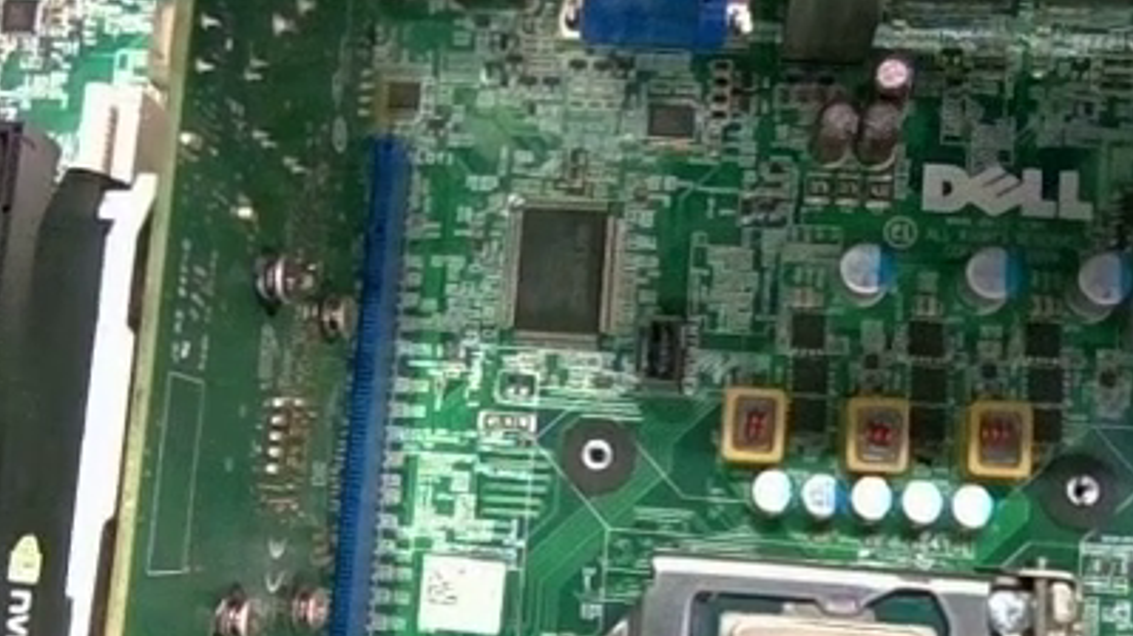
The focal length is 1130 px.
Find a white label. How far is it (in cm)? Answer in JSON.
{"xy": [464, 589], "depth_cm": 17.8}
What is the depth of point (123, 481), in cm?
11.1
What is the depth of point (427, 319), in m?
0.182
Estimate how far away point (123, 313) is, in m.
0.112
